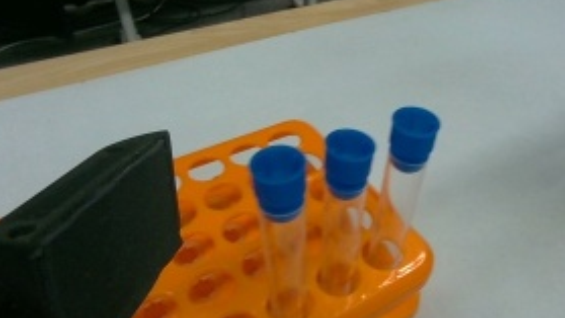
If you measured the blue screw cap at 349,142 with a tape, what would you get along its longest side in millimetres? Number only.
22

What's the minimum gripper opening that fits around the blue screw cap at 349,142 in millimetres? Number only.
14

